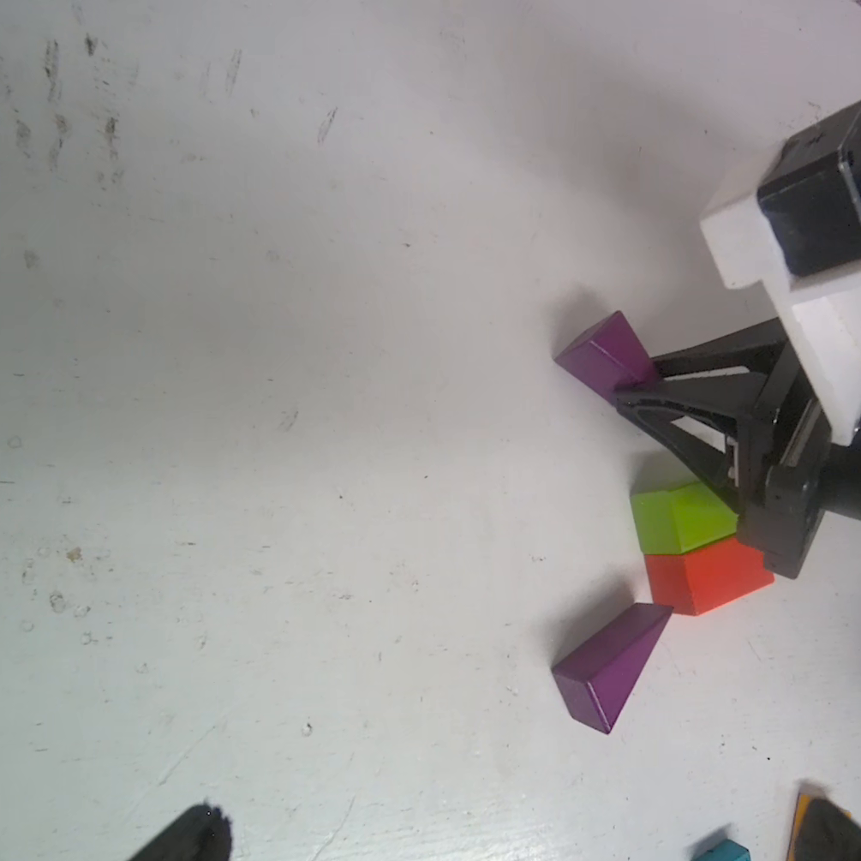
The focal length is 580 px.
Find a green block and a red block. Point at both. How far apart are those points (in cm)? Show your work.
Green block: pixel (684, 519), depth ≈ 27.8 cm
Red block: pixel (702, 580), depth ≈ 28.1 cm
Gap across the image ≈ 2.9 cm
Depth gap = 28.1 − 27.8 = 0.3 cm
Total distance = √(gap across the image² + depth gap²) = √(2.9² + 0.3²) = 2.9 cm
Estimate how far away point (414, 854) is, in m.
0.23
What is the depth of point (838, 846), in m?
0.08
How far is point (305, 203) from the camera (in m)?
0.23
